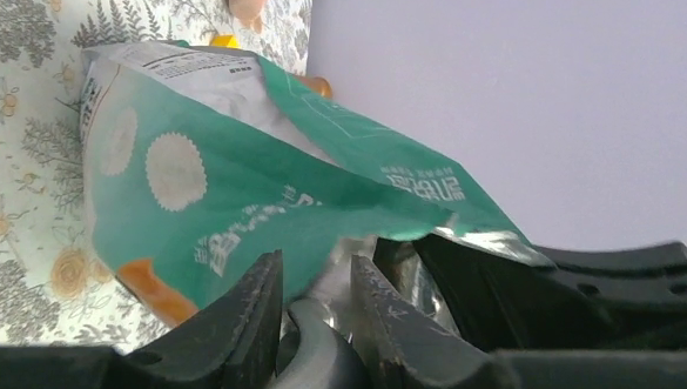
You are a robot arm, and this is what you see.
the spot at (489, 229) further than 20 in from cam nope
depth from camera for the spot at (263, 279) 4.7 in
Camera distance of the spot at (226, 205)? 8.9 in
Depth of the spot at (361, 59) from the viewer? 37.2 in
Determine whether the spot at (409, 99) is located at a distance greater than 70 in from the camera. nope
